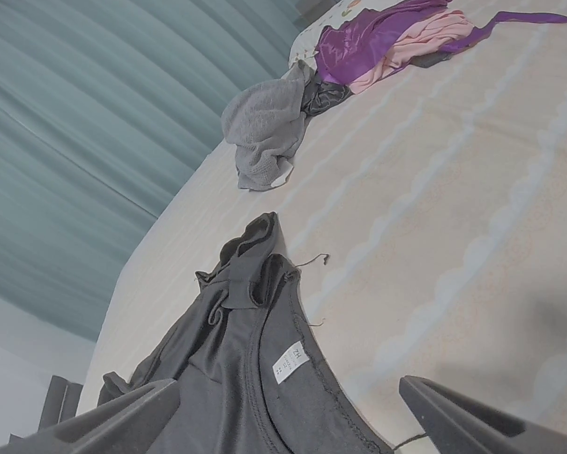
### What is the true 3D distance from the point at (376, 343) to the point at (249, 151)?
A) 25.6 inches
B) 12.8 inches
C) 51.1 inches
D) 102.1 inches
B

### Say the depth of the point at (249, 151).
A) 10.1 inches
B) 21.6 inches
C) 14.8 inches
C

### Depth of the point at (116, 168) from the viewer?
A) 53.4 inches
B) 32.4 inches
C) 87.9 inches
A

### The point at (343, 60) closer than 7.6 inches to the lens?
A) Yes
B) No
B

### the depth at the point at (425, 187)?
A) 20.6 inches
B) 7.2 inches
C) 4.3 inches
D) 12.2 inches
B

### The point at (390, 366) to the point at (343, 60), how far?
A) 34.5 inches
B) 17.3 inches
B

